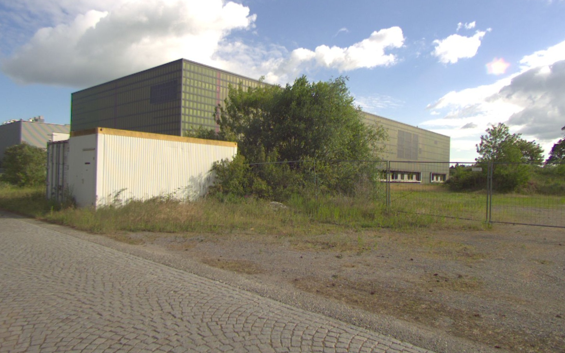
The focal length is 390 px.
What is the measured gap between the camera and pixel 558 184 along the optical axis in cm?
4553

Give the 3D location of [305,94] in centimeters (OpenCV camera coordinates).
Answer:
(116, -409, 2040)

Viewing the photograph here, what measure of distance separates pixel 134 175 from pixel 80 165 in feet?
6.07

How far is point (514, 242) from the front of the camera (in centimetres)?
927

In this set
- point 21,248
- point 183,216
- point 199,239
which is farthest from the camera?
point 183,216

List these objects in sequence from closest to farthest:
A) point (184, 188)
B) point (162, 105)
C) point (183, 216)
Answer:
point (183, 216) < point (184, 188) < point (162, 105)

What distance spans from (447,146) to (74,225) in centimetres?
8016

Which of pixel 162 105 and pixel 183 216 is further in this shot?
pixel 162 105

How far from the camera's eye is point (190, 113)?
1257 inches

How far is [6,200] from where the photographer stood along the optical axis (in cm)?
1428

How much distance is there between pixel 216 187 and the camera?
1482 cm

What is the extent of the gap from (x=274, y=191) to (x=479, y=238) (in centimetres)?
879

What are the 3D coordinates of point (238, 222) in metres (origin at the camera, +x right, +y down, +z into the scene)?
(-1.26, 1.24, 10.99)

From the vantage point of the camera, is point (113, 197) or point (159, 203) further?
point (159, 203)

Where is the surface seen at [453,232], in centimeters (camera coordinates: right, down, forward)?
(464, 146, 1088)

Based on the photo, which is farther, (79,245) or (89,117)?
(89,117)

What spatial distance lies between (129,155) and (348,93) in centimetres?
1151

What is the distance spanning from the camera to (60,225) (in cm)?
1033

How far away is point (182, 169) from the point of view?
14778 mm

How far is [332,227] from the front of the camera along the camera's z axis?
1115 centimetres

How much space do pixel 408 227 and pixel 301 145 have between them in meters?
11.8

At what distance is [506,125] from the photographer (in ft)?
151

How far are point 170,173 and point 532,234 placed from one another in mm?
11480
